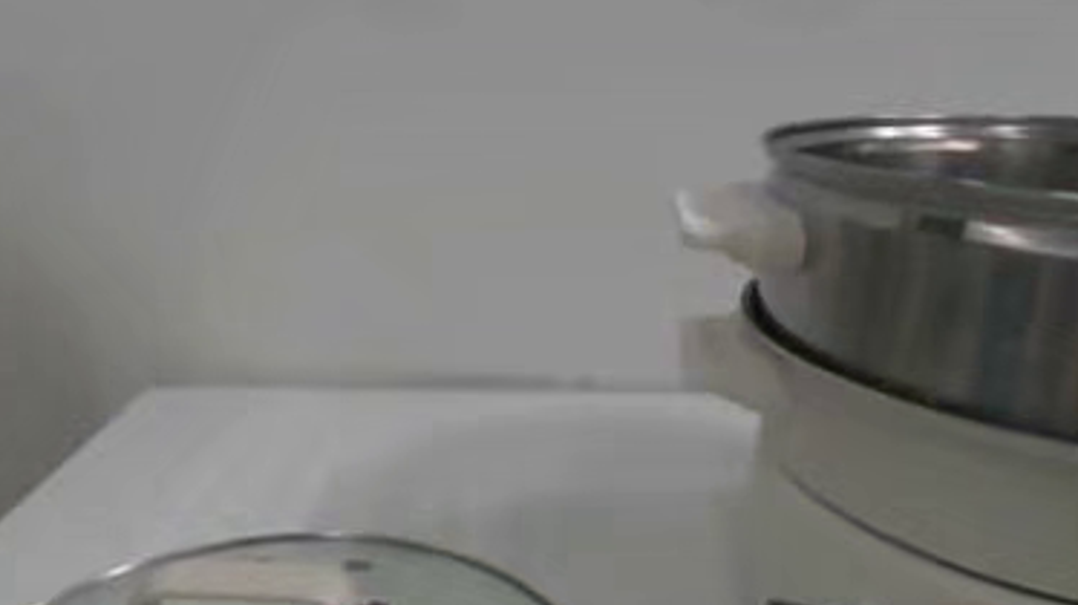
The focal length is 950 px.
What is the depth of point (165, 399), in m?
0.70
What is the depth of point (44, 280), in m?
0.71
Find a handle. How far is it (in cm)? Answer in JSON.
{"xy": [739, 226], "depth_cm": 36.3}
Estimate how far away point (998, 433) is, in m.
0.29
